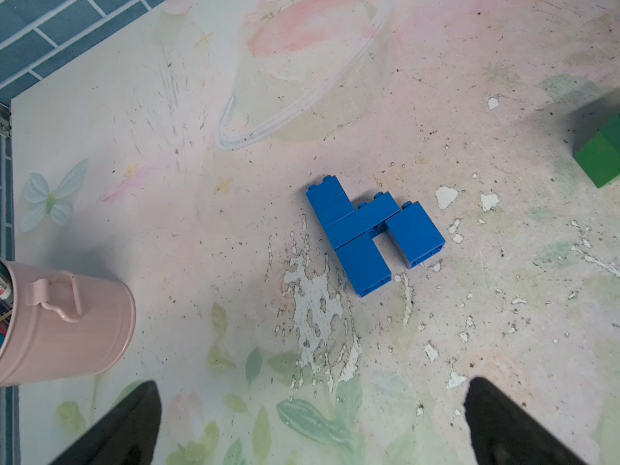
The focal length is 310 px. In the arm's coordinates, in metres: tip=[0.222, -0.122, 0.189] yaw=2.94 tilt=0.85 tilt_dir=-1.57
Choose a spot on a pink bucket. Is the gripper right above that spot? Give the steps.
Pink bucket: pixel (71, 328)
Going straight down, the gripper lands at: (361, 349)
Gap right in the image ≈ -0.233 m
Gap up in the image ≈ 0.017 m
Image right, in the arm's axes = (cos(yaw), sin(yaw)) = (cos(2.94), sin(2.94)) = (-0.980, 0.200)
Image up, in the arm's axes = (-sin(yaw), cos(yaw)) = (-0.200, -0.980)
Move = gap right × image right + gap up × image up = -0.233 × (-0.980, 0.200) + 0.017 × (-0.200, -0.980) = (0.225, -0.063) m
Target = tip + move = (0.222, -0.122) + (0.225, -0.063) = (0.447, -0.185) m
Distance to move = √(0.225² + (-0.063)²) = 0.234 m
Lined up (within 0.02 m)? 0.234 ≥ 0.02, so no
